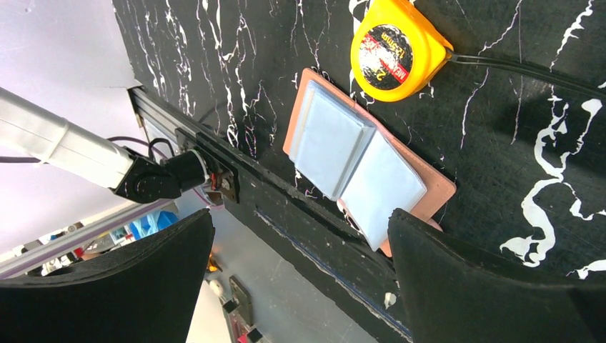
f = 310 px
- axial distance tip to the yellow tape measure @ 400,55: 0.093 metres
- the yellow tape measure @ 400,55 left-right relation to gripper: right
